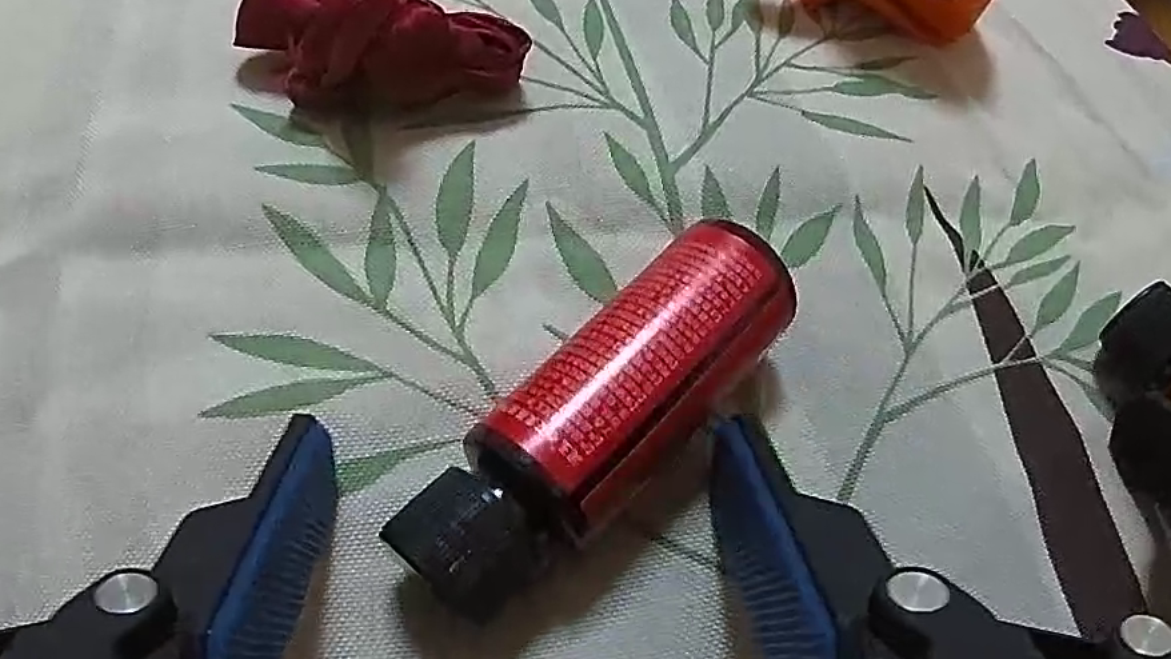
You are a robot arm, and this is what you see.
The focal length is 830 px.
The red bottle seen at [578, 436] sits 0.105 m from the camera.
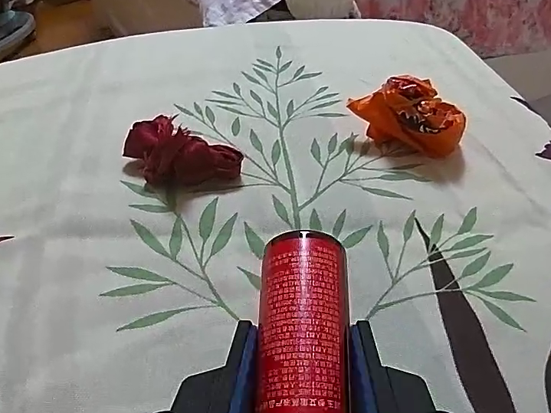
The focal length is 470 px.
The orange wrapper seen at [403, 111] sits 0.246 m from the camera.
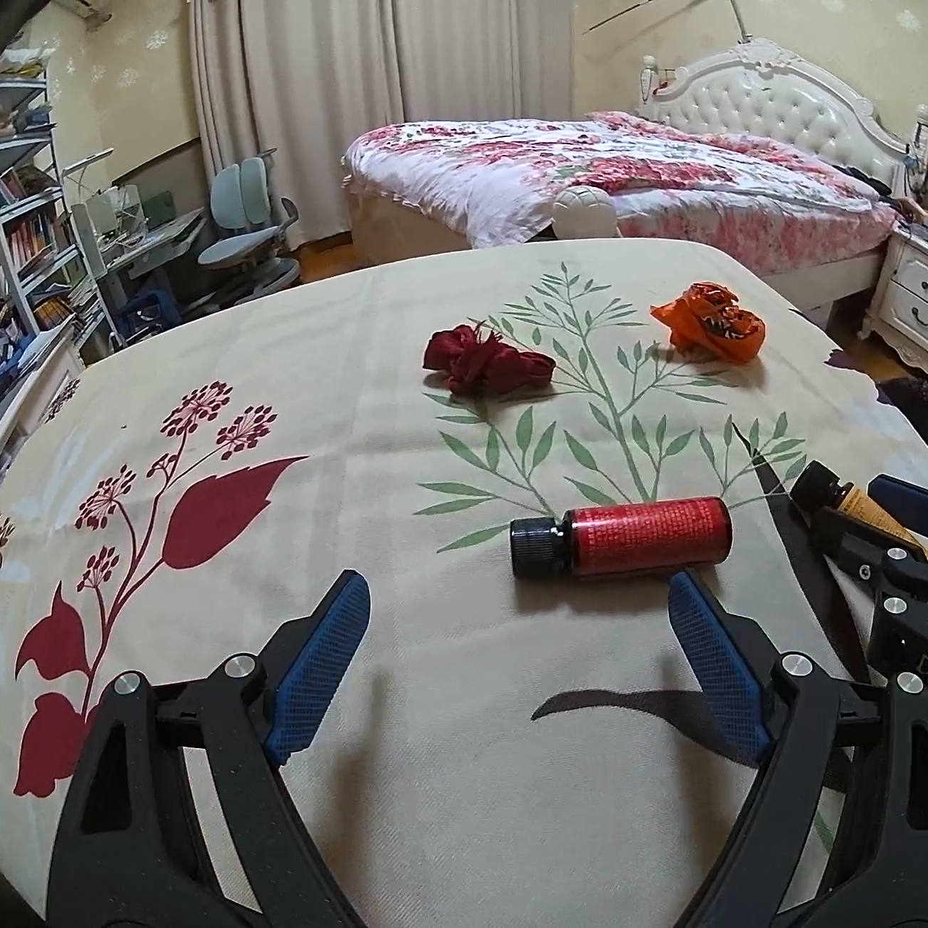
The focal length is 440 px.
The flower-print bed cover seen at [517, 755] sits 0.103 m from the camera.
